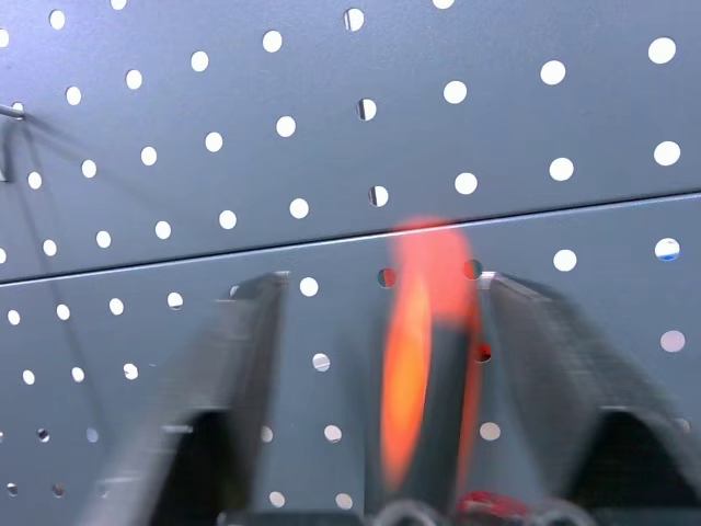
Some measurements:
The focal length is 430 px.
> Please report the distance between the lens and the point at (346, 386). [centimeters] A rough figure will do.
15 centimeters
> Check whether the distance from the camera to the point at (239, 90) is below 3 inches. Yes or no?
no
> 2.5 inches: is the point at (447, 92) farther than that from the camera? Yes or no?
yes
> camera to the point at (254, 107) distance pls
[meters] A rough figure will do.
0.15 meters
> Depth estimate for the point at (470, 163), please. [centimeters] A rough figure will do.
13 centimeters
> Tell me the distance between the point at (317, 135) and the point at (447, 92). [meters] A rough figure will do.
0.04 meters
